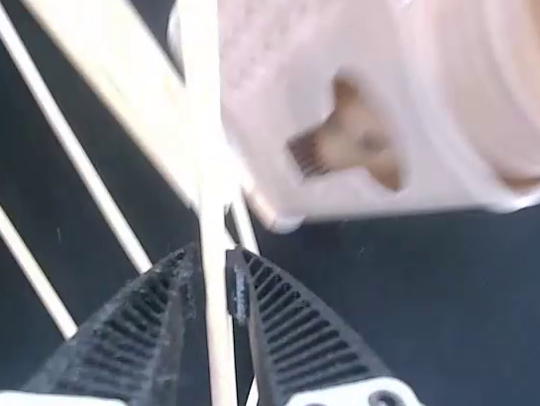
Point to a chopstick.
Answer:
(200, 114)

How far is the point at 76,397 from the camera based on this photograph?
76 mm

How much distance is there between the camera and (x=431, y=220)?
32.6cm

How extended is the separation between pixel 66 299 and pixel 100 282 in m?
0.018

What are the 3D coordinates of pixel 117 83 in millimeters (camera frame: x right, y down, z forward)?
(-82, -64, 240)

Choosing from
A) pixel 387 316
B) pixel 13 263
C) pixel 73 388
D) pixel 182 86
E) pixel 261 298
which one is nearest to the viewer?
pixel 73 388

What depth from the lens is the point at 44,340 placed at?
0.219 metres

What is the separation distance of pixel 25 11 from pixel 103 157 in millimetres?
84

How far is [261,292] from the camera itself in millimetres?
113

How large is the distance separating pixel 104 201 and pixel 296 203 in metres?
0.106

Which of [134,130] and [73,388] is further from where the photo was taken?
[134,130]

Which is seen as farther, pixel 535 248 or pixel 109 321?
pixel 535 248

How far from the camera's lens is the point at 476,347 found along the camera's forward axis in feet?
1.092

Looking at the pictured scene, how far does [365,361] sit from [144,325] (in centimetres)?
4.6

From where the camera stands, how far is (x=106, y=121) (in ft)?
0.785

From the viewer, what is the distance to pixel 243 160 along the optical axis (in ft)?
0.881

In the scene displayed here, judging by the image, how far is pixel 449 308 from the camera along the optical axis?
326mm

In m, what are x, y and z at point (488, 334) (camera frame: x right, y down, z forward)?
(0.160, 0.096, 0.339)
